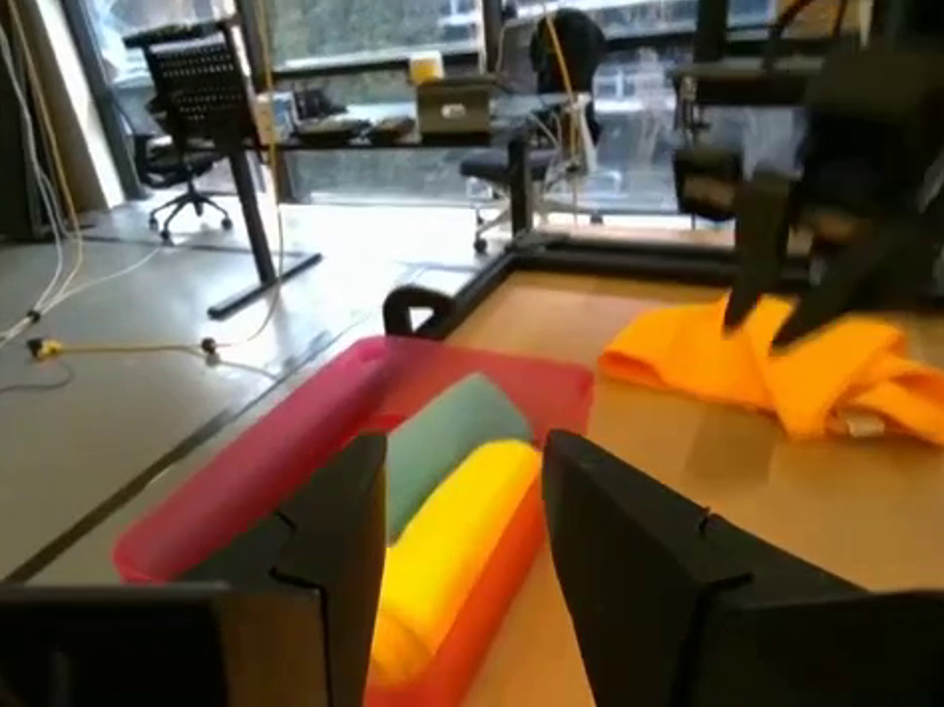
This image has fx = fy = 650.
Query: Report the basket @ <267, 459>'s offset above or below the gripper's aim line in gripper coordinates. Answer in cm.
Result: 15.6 centimeters down
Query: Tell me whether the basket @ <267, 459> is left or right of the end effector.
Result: left
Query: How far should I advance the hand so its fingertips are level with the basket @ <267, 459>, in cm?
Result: 28.2 centimeters
